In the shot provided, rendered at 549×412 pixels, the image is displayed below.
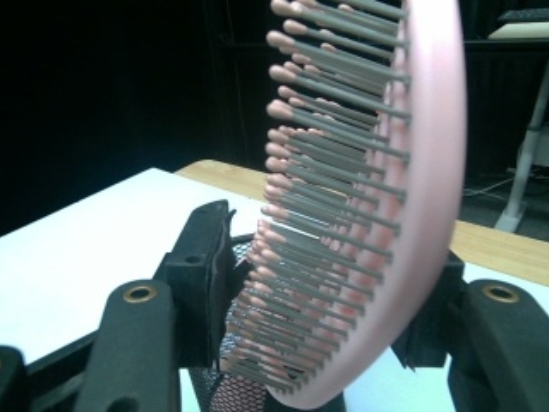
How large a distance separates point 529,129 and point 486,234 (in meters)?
1.210

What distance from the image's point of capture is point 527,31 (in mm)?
956

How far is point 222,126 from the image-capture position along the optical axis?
1.367 metres

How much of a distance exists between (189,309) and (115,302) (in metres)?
0.015

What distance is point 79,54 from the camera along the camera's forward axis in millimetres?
1059

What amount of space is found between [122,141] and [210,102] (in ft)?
1.129

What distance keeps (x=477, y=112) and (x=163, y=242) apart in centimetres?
146.8

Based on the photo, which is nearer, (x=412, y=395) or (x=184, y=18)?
(x=412, y=395)

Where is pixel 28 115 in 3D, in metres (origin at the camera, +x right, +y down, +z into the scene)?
(-0.674, -0.247, 0.997)

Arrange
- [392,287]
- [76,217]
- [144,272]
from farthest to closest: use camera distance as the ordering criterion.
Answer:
[76,217]
[144,272]
[392,287]

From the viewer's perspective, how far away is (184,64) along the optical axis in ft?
4.310

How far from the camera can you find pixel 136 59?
3.898ft

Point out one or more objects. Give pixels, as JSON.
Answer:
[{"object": "brush", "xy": [383, 213]}]

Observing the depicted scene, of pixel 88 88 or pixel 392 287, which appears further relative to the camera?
pixel 88 88

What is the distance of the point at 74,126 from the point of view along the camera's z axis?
43.31 inches

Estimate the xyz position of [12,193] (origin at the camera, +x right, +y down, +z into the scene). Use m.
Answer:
(-0.731, -0.036, 1.016)

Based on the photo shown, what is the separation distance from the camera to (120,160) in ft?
4.087

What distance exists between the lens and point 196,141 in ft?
4.738
